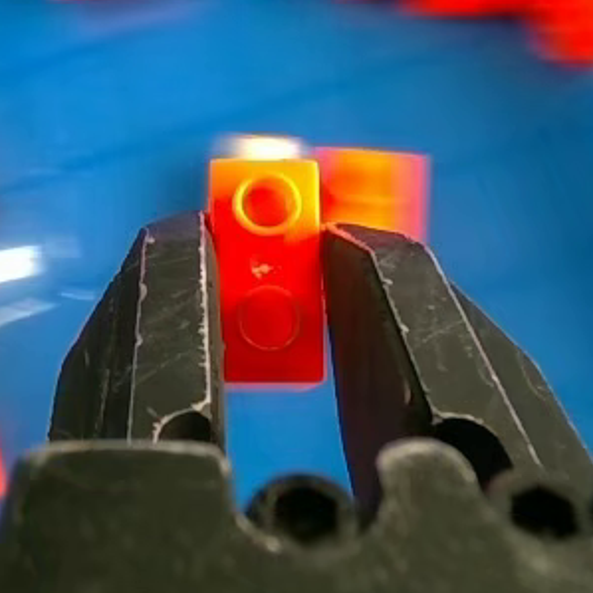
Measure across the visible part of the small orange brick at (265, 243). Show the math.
Real size ≈ 3.3 cm
Opposite edges: (262, 159), (271, 385)
Size in the image = √((271 - 262)² + (385 - 159)²) = 226 px
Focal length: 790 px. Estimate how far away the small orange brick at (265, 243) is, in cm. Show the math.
Distance = focal length × real size / size in the image = 790 × 3.3 / 226 = 11.5 cm
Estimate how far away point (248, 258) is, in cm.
11.4
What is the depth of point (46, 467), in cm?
6.1
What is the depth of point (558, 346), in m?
0.168
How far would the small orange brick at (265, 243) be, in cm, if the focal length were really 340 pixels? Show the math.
Distance = focal length × real size / size in the image = 340 × 3.3 / 226 = 5.0 cm
